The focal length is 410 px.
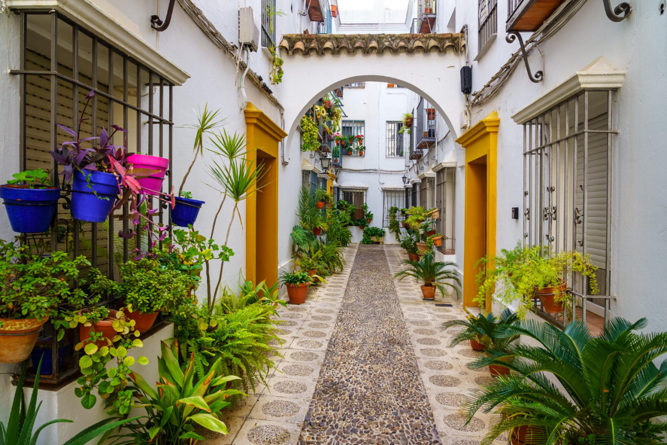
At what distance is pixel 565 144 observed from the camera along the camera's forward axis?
3.36 m

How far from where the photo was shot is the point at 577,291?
3.26m

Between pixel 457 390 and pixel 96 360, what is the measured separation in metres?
2.87

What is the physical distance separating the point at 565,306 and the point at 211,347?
8.62 ft

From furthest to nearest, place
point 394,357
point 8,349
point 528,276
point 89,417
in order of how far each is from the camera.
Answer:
point 394,357 → point 528,276 → point 89,417 → point 8,349

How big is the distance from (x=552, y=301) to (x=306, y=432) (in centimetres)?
204

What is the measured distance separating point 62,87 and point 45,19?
71 cm

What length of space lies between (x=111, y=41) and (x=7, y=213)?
3.44 ft

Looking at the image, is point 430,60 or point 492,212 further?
point 430,60

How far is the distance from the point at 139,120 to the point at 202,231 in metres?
1.55

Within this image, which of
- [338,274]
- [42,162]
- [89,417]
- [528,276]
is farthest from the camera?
[338,274]

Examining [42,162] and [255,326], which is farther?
[255,326]

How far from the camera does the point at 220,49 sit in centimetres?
429

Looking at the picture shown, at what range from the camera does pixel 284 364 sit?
13.4 feet

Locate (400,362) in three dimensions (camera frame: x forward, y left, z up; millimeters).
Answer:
(4230, -692, -1440)

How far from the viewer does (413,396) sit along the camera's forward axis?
347cm

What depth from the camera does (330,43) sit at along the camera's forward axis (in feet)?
22.5

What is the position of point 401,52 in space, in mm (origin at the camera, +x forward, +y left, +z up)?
(6832, -1126, 2818)

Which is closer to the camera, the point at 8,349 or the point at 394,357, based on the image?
the point at 8,349

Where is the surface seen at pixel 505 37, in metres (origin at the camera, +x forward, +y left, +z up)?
(4.35, -1.82, 1.95)

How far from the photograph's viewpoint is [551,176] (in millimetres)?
3436

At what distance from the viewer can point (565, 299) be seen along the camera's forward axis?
2990mm

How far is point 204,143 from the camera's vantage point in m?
3.88
